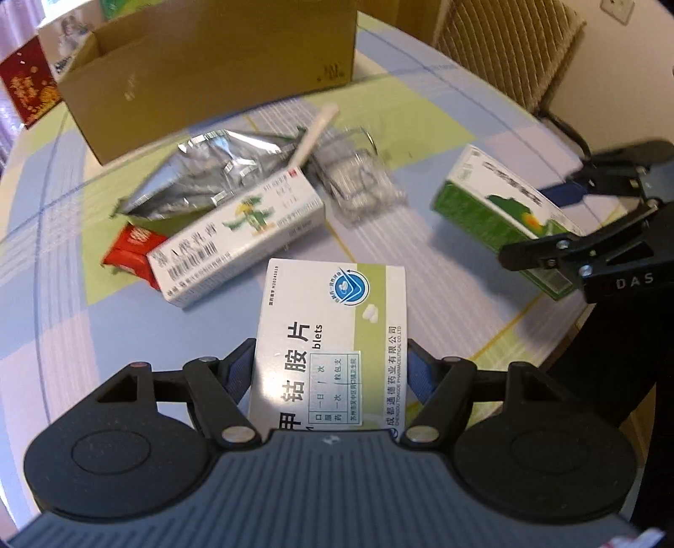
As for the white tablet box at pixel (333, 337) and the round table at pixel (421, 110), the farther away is the round table.
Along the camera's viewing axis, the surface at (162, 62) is 8.8 inches out.
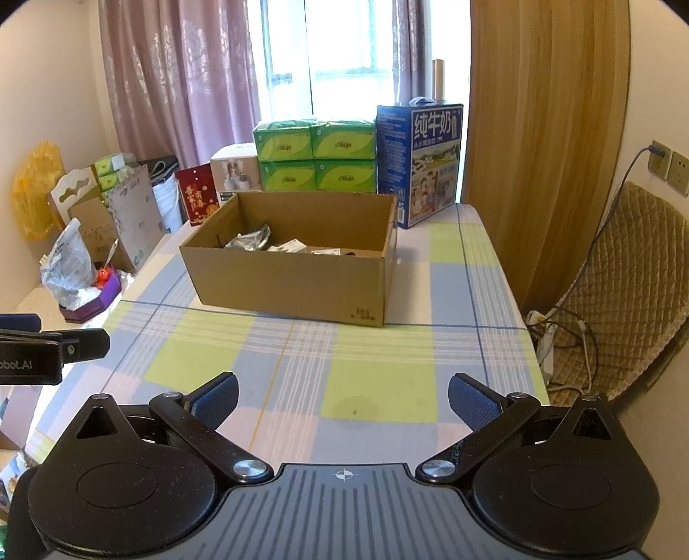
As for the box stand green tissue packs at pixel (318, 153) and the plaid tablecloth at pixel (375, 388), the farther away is the box stand green tissue packs.
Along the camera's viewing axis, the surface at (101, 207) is 37.9 inches out.
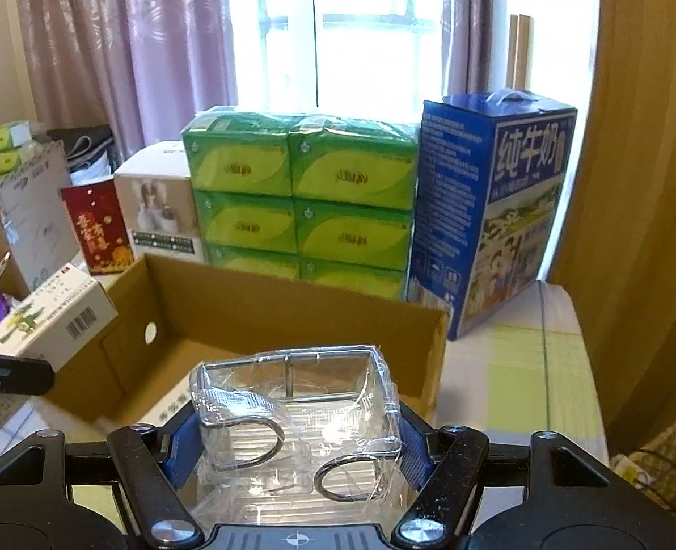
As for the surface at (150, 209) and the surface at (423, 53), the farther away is the surface at (423, 53).
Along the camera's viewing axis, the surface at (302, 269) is 20.5 inches out.
